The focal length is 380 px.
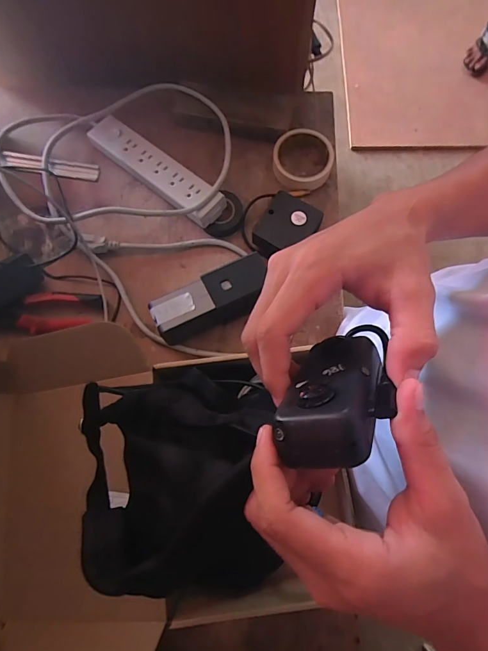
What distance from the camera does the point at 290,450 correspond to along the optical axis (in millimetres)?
185

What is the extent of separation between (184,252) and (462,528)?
47.7cm

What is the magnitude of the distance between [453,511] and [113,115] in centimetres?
65.6

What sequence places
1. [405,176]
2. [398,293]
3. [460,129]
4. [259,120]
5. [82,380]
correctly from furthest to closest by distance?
[460,129]
[405,176]
[259,120]
[82,380]
[398,293]

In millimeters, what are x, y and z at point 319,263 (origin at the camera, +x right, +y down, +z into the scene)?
(42, -34, 207)

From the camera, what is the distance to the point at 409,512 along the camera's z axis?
7.01 inches

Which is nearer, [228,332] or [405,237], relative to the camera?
[405,237]

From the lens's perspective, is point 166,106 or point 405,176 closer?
point 166,106

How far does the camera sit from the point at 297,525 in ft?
0.551

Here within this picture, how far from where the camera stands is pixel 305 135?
579mm

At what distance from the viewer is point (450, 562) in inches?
6.65

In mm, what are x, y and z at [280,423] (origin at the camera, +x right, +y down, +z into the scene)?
(19, 50, 189)

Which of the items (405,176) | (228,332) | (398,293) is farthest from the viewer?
(405,176)

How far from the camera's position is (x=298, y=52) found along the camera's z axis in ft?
2.256

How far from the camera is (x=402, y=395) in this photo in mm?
183

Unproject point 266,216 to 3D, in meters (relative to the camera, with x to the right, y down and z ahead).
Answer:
(0.031, -0.148, 0.519)

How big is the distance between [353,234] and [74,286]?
450 mm

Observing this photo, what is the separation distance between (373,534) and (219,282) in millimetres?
354

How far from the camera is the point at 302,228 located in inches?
20.08

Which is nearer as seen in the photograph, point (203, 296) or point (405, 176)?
point (203, 296)

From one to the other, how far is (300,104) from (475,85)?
1.703 meters

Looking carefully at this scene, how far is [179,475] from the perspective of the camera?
11.17 inches

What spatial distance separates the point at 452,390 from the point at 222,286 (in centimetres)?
29.5
